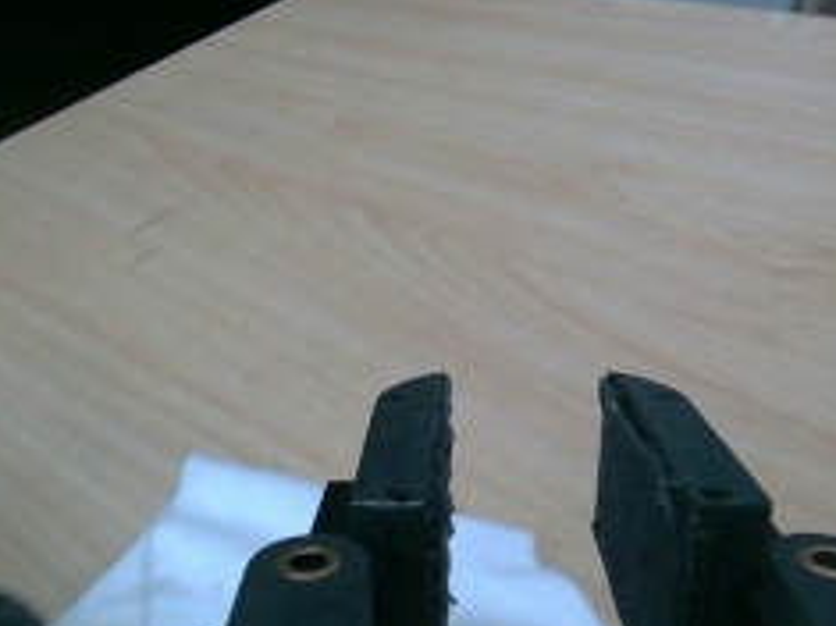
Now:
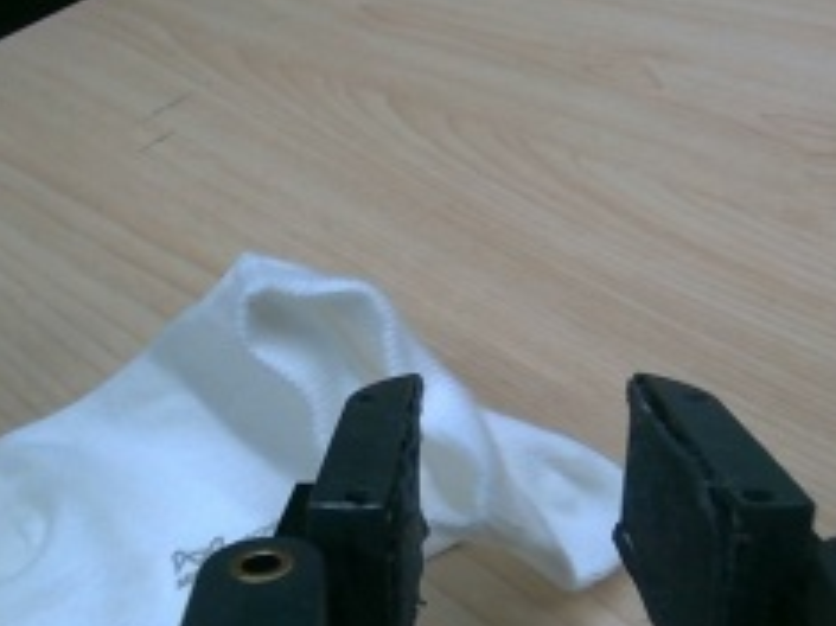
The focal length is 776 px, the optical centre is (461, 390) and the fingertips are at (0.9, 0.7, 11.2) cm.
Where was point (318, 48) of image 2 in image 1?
[297, 162]
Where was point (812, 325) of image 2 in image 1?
[788, 446]
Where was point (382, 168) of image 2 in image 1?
[366, 287]
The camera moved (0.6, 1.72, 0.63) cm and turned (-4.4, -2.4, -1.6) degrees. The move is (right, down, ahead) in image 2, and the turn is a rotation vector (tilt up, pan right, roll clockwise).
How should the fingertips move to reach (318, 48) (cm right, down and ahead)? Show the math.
Same point in image 1: (297, 162)
Lens distortion: small
Corrected for the turn = (297, 162) rotated by (4.4, 2.4, 1.6) degrees = (334, 94)
Disparity in y = 94 - 48 = 46 px
Pixels from centre = 94 - 390 = -296 px
Depth = (focal length × move down - pixels from centre × move ahead) / disparity = (776 × 1.72 - (-296) × 0.63) / 46 = (1334.72 - (-186.48)) / 46 = 1521.2 / 46 = 33.1 cm
Right of the camera ≈ -6.1 cm
Down from the camera ≈ -14.7 cm
From the fingertips = (right, down, depth) - fingertips = (-6.1, -14.7, 33.1) - (0.9, 0.7, 11.2) = (-7.0, -15.4, 21.9) cm
Between the fingers? no
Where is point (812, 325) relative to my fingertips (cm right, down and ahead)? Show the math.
Same point in image 1: (788, 446)
Lens distortion: small
Corrected for the turn = (788, 446) rotated by (4.4, 2.4, 1.6) degrees = (825, 397)
Disparity in y = 397 - 325 = 72 px
Pixels from centre = 397 - 390 = 7 px
Depth = (focal length × move down - pixels from centre × move ahead) / disparity = (776 × 1.72 - 7 × 0.63) / 72 = (1334.72 - 4.41) / 72 = 1330.31 / 72 = 18.5 cm
Right of the camera = (x - centre x) × depth / focal length = (812 - 461) × 18.5 / 776 = 8.4 cm
Down from the camera = (y - centre y) × depth / focal length = (325 - 390) × 18.5 / 776 = -1.5 cm
From the fingertips = (right, down, depth) - fingertips = (8.4, -1.5, 18.5) - (0.9, 0.7, 11.2) = (7.5, -2.2, 7.3) cm
Between the fingers? no
